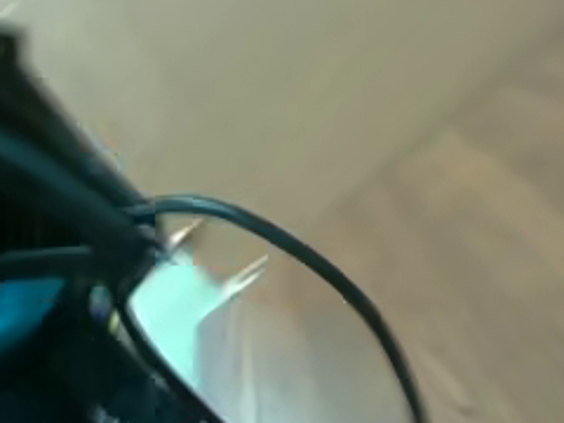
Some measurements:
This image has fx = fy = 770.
farther from camera: the spot at pixel (90, 207) than the spot at pixel (34, 15)? True or false? -> false
What's the distance between the spot at pixel (414, 149) and the spot at pixel (92, 189)? Roughly is fine. -> roughly 0.82 m
Let me check the distance from the spot at pixel (226, 417) to the spot at pixel (71, 109). Roughly is fine. -> roughly 0.42 m
Tell me the distance from the camera to the spot at pixel (433, 412). Roughly is fine. -> roughly 0.61 m
Range to the spot at pixel (414, 149)? Roughly is fine. -> roughly 1.01 m
How far does the spot at pixel (71, 109) lie from the point of view of this shot? Roughly is fine. -> roughly 0.95 m
What's the depth of the spot at pixel (226, 417) in this frame? Roughly is fine. -> roughly 0.81 m
